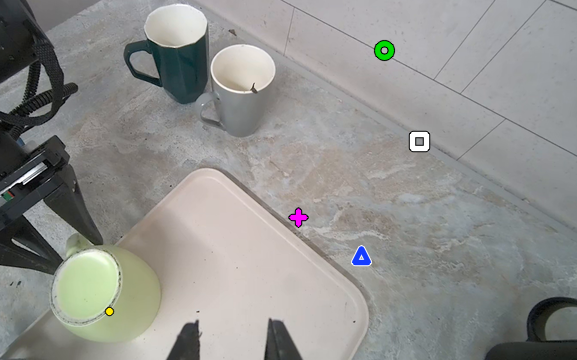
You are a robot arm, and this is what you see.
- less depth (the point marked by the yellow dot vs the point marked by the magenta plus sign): the point marked by the yellow dot
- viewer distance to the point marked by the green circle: 18.1in
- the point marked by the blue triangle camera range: 15.1in
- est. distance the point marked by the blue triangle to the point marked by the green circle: 11.1in
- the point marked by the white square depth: 19.7in
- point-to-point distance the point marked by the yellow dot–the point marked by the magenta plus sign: 9.5in
